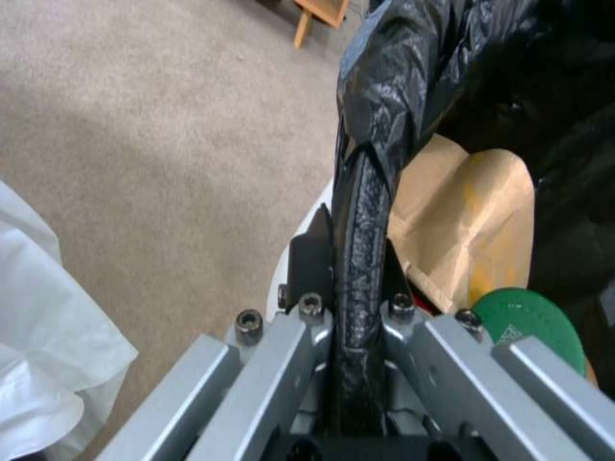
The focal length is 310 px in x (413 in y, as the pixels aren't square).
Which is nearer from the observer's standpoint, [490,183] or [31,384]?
[490,183]

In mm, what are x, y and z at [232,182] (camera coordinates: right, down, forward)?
(-205, -101, 860)

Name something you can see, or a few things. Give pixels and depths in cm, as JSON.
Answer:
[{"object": "green cap", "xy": [531, 320], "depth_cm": 14.1}, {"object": "brown paper bag", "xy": [474, 211], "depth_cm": 14.7}]

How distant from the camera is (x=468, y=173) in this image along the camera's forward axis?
161 mm

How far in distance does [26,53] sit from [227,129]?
51.4cm

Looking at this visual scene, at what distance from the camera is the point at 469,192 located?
6.04 inches

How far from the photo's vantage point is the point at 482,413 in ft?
0.213

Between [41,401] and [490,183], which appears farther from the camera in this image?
[41,401]

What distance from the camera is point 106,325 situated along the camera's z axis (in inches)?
10.94

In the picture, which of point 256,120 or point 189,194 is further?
point 256,120

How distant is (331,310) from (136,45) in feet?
3.733

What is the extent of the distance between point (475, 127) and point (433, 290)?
0.294 feet

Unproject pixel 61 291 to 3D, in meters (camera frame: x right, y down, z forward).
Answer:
(-0.191, 0.035, 0.240)

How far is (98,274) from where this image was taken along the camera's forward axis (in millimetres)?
598

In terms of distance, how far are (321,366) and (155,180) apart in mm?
776

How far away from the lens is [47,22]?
87.3cm

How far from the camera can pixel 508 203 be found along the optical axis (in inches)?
5.96

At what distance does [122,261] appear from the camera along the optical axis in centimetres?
62.8
